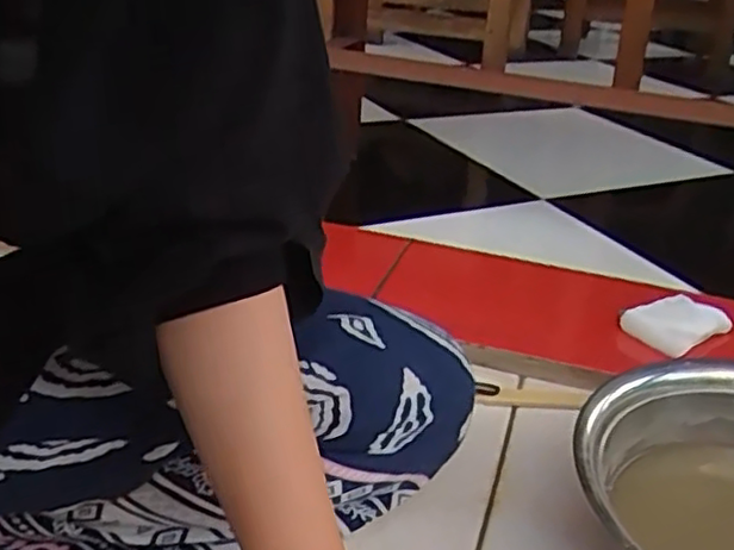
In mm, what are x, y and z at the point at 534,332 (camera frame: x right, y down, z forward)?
(366, 126, 1691)

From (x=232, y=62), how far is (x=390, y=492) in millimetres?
306

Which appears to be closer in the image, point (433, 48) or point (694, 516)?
point (694, 516)

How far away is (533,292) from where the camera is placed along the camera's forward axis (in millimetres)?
1702

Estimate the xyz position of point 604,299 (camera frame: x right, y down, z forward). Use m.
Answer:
(0.466, 0.048, 1.512)

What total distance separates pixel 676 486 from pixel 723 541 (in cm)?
5.2

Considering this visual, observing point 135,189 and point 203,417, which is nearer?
point 135,189

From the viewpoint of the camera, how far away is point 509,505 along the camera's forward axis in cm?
57.1

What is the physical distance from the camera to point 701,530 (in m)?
0.605

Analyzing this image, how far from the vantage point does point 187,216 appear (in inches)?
13.12

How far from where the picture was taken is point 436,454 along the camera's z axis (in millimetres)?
515

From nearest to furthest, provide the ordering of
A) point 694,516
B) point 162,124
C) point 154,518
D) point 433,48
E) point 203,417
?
1. point 162,124
2. point 203,417
3. point 154,518
4. point 694,516
5. point 433,48

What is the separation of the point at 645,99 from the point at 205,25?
1.164 metres

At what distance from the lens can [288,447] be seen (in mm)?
366

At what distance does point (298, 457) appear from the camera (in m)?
0.368

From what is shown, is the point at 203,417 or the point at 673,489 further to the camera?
the point at 673,489

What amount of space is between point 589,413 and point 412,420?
0.125 metres

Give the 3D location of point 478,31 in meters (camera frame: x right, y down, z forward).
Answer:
(0.221, -0.483, 1.538)

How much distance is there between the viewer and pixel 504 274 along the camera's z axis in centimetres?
183.5

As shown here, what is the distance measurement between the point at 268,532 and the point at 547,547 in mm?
265

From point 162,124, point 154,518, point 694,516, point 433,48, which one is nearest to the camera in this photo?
point 162,124

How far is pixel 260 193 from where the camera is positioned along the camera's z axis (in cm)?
35.3

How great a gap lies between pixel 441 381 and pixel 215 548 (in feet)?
0.585
